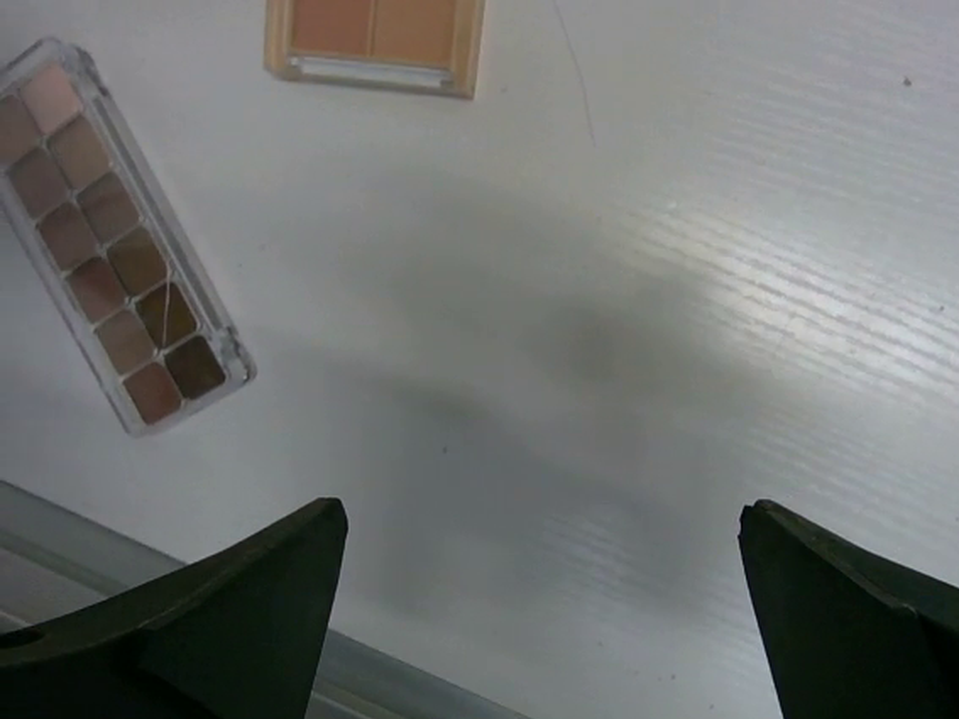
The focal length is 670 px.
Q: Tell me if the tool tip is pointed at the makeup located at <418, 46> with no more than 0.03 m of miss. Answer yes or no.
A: no
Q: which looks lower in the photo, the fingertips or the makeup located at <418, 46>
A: the fingertips
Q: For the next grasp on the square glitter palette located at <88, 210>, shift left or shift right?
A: left
